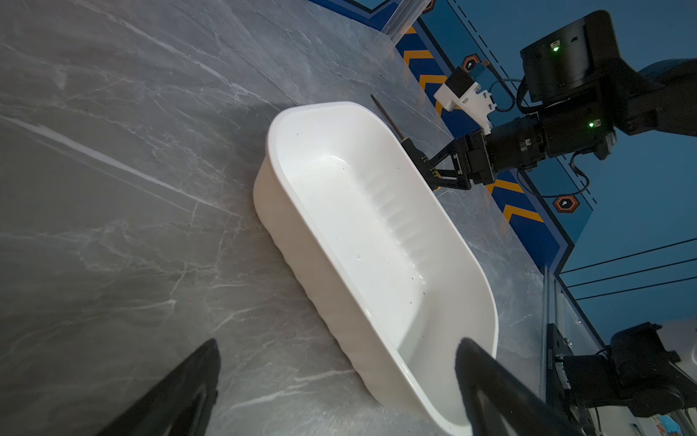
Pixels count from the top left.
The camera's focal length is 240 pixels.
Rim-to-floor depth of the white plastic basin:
6.4 cm
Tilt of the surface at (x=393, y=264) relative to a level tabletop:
1°
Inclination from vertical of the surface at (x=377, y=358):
9°
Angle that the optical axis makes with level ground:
43°
